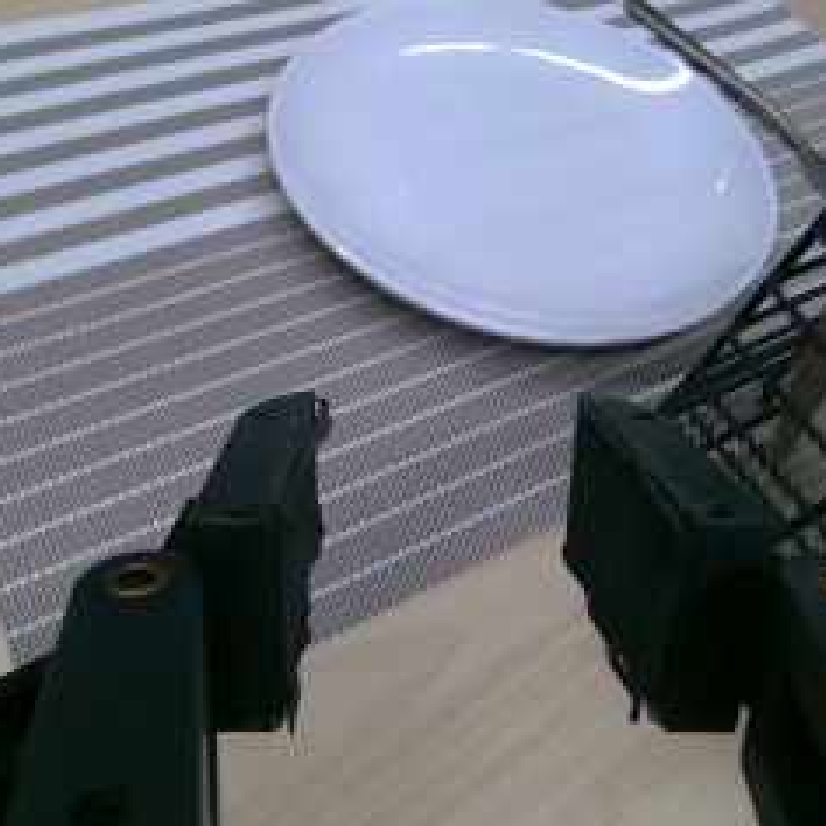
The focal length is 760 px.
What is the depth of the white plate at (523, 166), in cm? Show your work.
Real span: about 19.7 cm
Opposite edges: (273, 96), (769, 245)
Apparent span = sqrt((769 - 273)^2 + (245 - 96)^2) = 518 px
Distance = focal length * real span / apparent span = 760 * 19.7 / 518 = 28.9 cm
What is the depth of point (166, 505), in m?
0.220
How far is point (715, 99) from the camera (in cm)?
32.8
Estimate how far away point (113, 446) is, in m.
0.228
